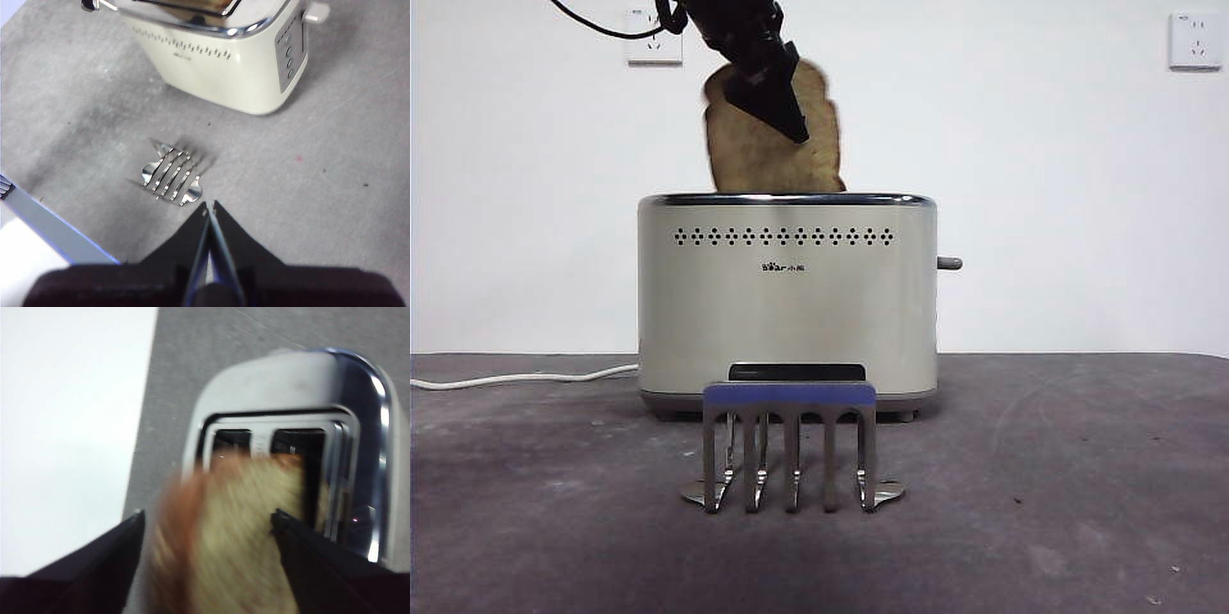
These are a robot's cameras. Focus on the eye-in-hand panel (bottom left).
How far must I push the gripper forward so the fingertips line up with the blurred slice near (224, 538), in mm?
18 millimetres
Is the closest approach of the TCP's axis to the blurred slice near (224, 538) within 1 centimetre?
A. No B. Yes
A.
